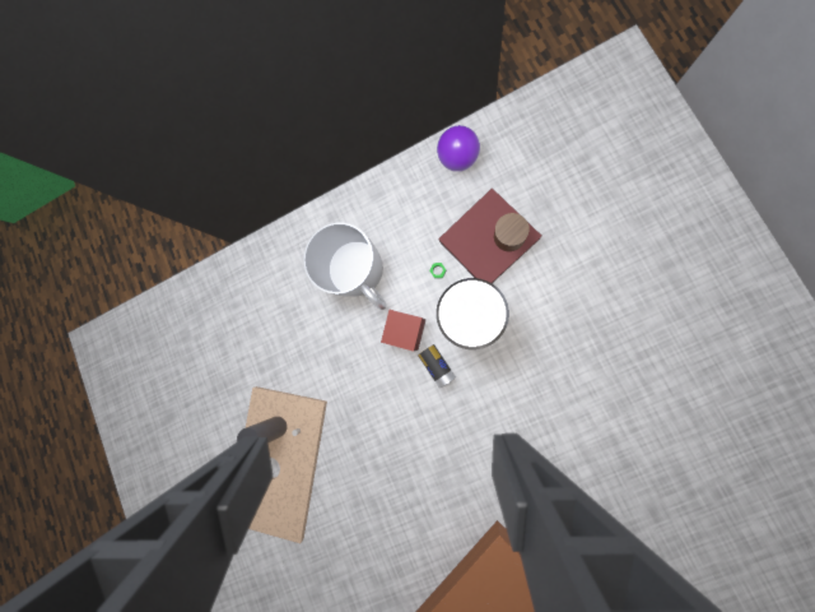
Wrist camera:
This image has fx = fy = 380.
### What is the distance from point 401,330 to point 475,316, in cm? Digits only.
11.2

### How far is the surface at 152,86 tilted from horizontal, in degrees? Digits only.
90

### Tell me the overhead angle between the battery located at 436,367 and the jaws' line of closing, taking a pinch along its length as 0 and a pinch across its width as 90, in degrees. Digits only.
57

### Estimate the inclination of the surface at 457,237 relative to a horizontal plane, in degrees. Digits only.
0

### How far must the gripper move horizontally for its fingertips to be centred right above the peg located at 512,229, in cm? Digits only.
17.6

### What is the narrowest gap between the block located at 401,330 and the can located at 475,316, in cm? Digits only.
2.3

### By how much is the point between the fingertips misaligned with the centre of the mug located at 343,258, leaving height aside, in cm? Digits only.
18.4

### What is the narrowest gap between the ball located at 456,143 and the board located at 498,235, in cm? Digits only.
3.9

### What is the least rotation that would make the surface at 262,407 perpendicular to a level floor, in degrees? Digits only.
90

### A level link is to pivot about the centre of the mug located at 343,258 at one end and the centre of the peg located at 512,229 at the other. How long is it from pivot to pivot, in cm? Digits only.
20.6

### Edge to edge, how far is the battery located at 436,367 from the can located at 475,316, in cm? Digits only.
2.1

